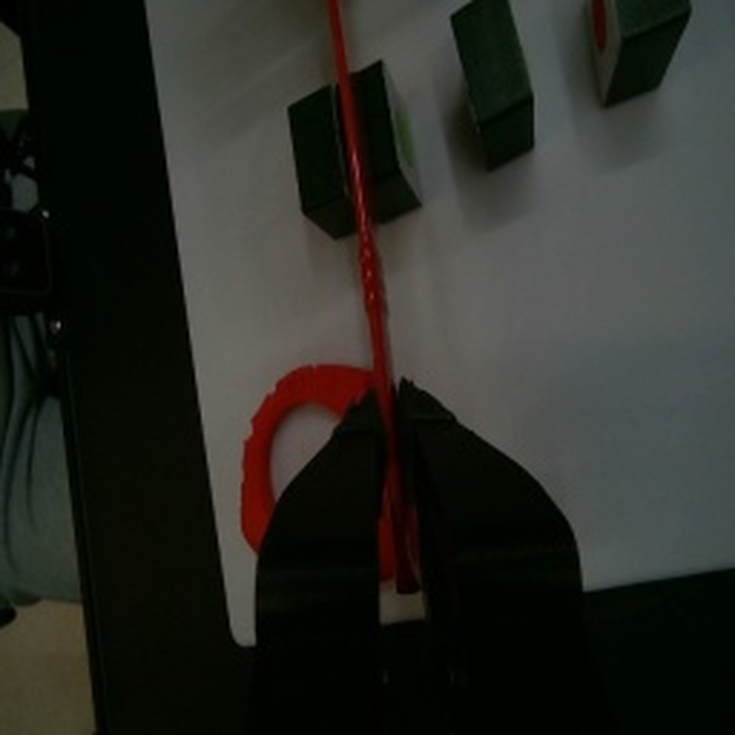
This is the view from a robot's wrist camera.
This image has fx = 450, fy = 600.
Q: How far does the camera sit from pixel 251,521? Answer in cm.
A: 22.7 cm
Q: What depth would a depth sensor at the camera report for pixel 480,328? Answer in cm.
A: 20.4 cm
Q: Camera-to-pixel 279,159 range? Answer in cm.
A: 24.4 cm
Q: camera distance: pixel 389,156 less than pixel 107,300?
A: Yes
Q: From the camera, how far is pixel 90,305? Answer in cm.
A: 28.2 cm
